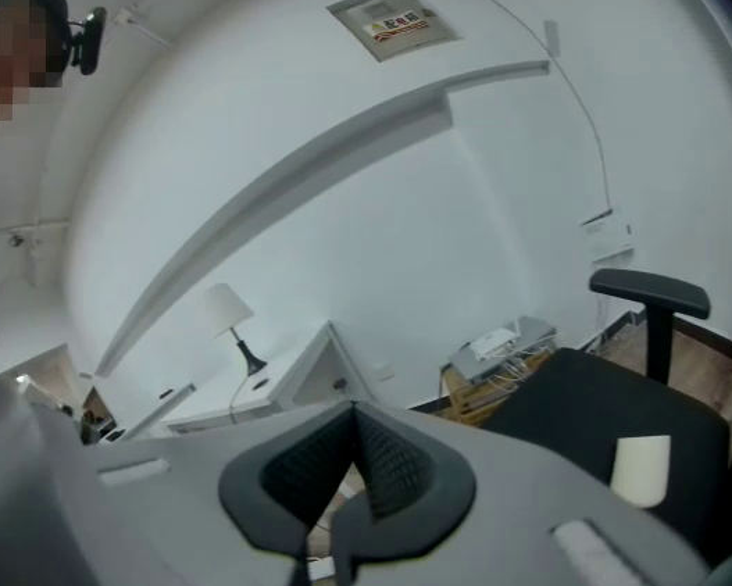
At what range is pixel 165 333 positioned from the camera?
4.018 feet

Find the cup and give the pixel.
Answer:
(641, 468)

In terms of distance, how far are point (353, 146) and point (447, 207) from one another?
49.2 cm

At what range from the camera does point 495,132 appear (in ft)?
2.323

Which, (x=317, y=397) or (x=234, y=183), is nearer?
(x=234, y=183)

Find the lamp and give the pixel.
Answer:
(229, 311)

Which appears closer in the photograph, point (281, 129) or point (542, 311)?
point (281, 129)

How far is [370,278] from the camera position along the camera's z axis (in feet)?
3.094

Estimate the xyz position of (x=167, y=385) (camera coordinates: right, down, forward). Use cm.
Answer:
(-186.6, 86.2, 138.4)

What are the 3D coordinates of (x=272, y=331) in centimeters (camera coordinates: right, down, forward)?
(-50.8, 20.8, 106.4)

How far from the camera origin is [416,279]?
92.0 centimetres

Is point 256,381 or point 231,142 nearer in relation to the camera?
point 256,381

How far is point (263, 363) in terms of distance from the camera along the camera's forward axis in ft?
2.424

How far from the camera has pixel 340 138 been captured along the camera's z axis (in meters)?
0.768

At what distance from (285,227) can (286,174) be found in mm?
248

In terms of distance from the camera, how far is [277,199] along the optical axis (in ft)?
2.973

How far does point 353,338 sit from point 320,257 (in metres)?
0.424

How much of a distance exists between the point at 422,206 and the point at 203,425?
1.252 meters

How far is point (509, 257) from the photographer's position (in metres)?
0.846
